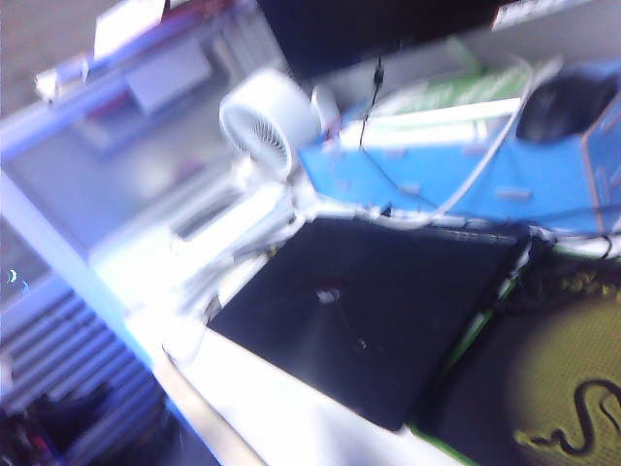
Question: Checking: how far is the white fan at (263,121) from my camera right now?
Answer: Roughly 91.2 centimeters.

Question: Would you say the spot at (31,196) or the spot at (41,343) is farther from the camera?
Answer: My answer is the spot at (41,343).

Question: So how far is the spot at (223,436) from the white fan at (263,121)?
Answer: Best guess: 60.3 centimeters.

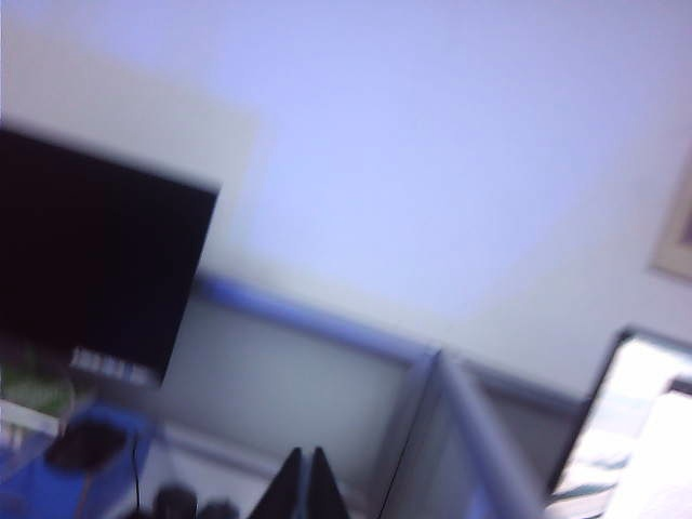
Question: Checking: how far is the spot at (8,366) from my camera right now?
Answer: Roughly 81.5 centimeters.

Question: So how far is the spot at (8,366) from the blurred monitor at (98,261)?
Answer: Best guess: 27.4 centimeters.

